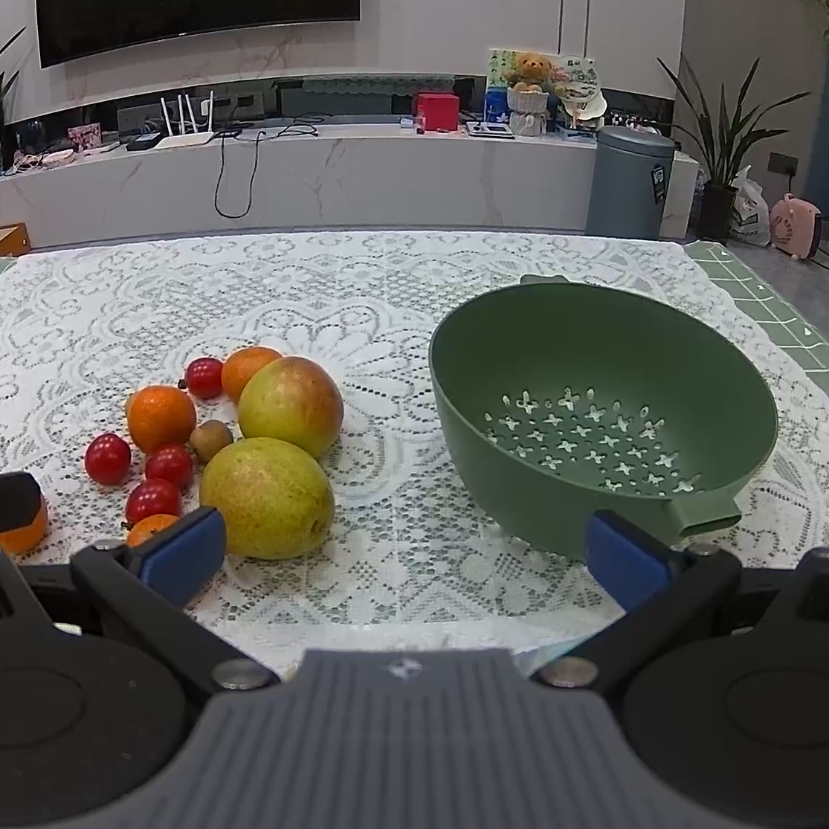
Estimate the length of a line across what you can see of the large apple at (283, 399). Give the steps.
Real span ~ 6.1 cm
Opposite edges: (244, 388), (343, 417)
Apparent span = sqrt((343 - 244)**2 + (417 - 388)**2) = 103 px
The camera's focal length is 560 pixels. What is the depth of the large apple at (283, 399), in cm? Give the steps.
Depth = focal length * real span / apparent span = 560 * 6.1 / 103 = 33.2 cm
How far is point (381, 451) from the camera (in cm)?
35.4
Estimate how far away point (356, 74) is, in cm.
176.7
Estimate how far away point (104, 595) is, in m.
0.07
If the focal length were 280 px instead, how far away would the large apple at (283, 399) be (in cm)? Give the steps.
Depth = focal length * real span / apparent span = 280 * 6.1 / 103 = 16.6 cm
